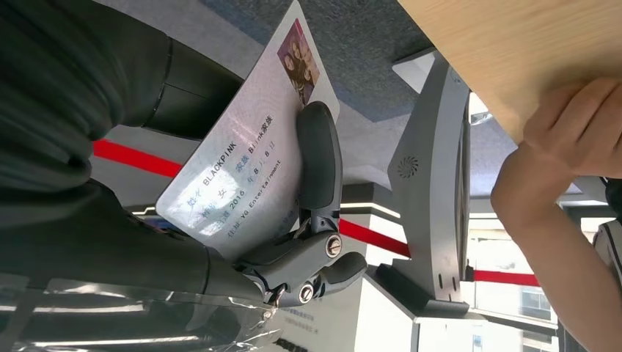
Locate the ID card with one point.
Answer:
[243,169]

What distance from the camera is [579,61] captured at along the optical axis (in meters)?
0.247

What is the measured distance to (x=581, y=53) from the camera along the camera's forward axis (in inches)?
9.43
